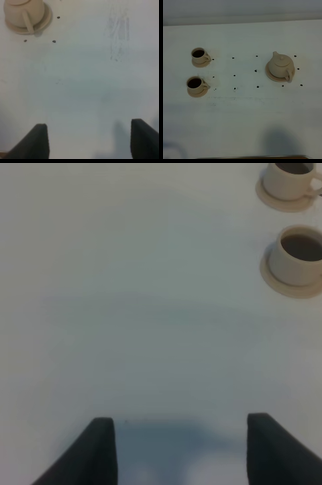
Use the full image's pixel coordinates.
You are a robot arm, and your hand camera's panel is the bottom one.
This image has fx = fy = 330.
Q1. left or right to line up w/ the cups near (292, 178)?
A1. Right, as far as I can tell.

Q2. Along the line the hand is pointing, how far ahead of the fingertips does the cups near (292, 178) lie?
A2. I'd say 0.311 m.

